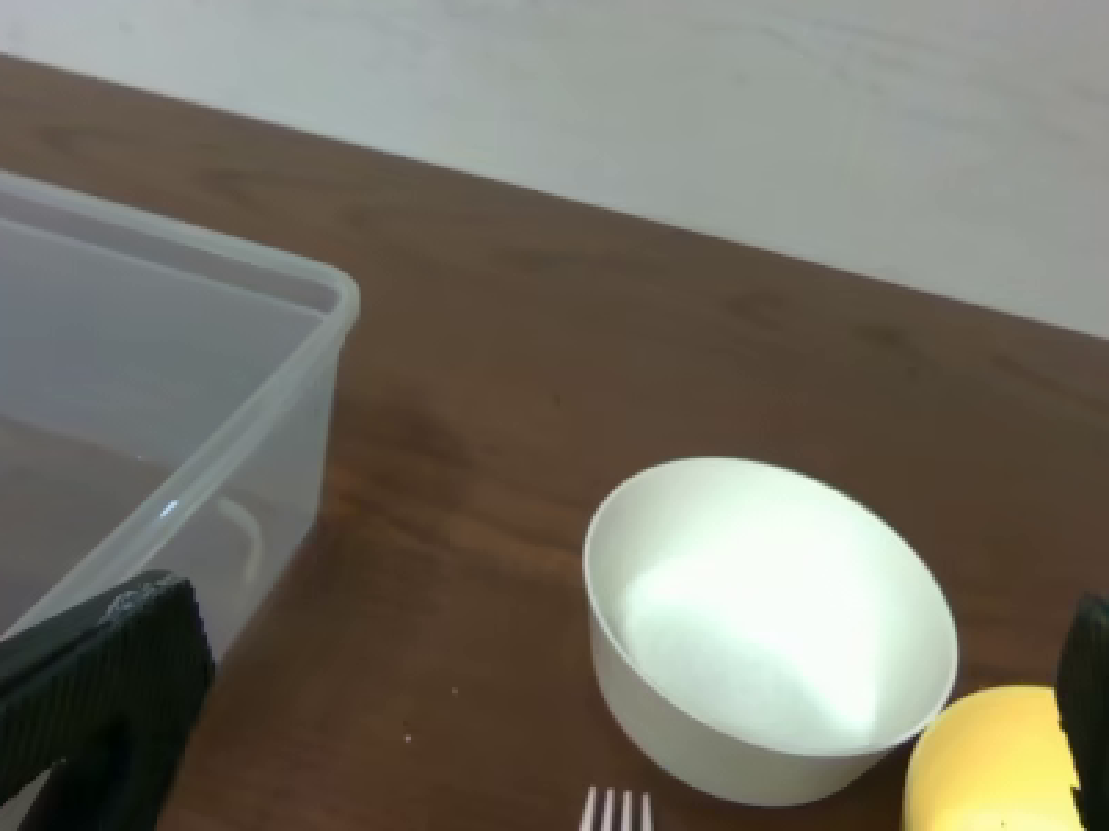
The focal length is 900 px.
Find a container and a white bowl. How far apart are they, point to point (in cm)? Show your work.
Container: pixel (40, 363), depth ≈ 33.0 cm
White bowl: pixel (771, 614), depth ≈ 33.3 cm
Difference in the image plane ≈ 28.7 cm
Depth difference = 33.3 − 33.0 = 0.3 cm
Straight-line distance = √(difference in the image plane² + depth difference²) = √(28.7² + 0.3²) = 28.7 cm
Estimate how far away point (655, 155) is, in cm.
57.9
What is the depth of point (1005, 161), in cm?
54.7
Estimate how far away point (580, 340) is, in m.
0.473
